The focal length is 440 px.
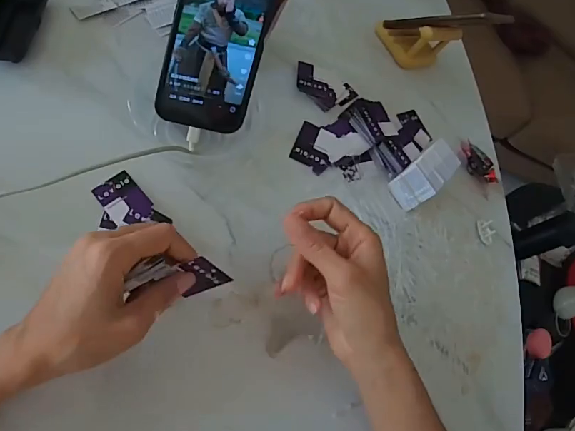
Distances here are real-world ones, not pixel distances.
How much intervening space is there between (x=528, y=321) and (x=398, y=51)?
2.680 feet

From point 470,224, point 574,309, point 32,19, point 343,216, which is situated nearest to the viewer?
point 343,216

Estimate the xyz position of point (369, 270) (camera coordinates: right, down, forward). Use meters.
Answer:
(0.059, 0.038, 0.306)

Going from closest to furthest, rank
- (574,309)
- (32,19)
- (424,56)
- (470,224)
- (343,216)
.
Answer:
(343,216) → (32,19) → (470,224) → (424,56) → (574,309)

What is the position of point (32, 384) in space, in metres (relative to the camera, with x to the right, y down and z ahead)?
(-0.151, 0.101, 0.217)

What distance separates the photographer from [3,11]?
34.9 cm

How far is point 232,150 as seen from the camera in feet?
1.318

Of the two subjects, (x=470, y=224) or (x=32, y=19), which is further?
(x=470, y=224)

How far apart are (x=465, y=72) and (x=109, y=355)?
2.071 ft

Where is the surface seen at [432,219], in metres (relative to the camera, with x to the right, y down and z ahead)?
(0.158, 0.003, 0.461)

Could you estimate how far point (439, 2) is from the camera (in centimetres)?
69.1

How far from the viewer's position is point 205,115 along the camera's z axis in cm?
37.2

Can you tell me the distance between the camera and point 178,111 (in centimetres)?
36.7

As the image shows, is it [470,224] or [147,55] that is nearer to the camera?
[147,55]

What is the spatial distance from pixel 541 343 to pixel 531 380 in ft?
0.315

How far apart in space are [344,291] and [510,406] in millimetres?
316

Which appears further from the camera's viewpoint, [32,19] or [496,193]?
[496,193]

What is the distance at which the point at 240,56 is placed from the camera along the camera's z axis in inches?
14.04

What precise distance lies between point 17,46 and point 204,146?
0.714 feet

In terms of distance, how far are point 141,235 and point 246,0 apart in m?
0.220

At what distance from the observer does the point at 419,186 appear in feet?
1.438

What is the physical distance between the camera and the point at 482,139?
22.07 inches

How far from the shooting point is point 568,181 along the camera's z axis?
0.986 m
